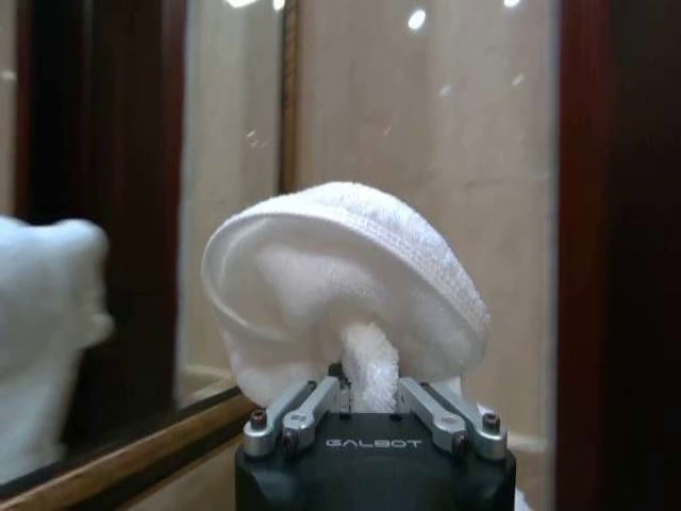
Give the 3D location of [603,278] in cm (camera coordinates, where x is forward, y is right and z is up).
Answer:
(45.0, 34.0, -1.9)

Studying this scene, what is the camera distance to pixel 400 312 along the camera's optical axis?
172 millimetres

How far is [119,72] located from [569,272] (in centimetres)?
130.4

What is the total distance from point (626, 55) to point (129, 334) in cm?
122.7

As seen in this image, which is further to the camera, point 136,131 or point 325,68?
point 136,131

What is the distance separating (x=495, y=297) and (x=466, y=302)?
1.294 ft

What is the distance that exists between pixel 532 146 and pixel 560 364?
239 millimetres

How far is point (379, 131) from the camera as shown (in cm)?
62.0

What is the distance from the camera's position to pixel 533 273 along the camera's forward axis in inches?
19.84

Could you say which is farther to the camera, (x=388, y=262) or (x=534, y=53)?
(x=534, y=53)

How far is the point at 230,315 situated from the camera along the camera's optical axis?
0.644 feet

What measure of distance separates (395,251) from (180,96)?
84.0cm

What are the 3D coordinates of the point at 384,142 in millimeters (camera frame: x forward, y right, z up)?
(615, 71, 156)

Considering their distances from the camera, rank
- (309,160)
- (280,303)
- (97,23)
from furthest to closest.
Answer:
(97,23) → (309,160) → (280,303)

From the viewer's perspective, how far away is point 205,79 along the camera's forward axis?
0.804 meters

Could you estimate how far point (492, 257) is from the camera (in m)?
0.529

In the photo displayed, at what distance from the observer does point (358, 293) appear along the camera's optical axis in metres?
0.172

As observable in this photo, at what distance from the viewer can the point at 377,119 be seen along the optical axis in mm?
623

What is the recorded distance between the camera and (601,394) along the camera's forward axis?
44.8 cm

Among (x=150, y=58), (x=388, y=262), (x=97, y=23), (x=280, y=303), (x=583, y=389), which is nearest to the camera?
(x=388, y=262)

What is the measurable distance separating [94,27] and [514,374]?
4.894 feet

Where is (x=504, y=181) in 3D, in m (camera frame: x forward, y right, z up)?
(0.526, 0.245, 0.089)

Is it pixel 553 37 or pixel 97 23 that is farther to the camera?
pixel 97 23
